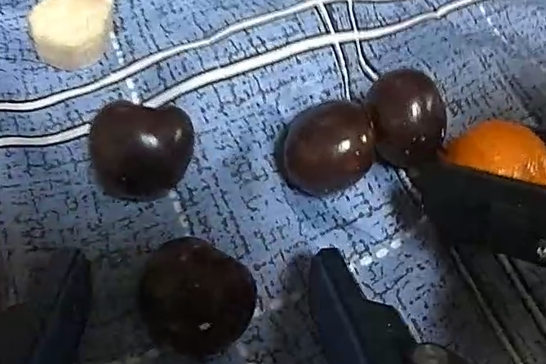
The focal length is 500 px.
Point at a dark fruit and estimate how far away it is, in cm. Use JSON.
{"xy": [196, 295], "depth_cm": 10.6}
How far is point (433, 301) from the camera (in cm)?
12.1
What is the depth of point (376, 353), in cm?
7.8
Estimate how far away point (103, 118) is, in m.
0.133
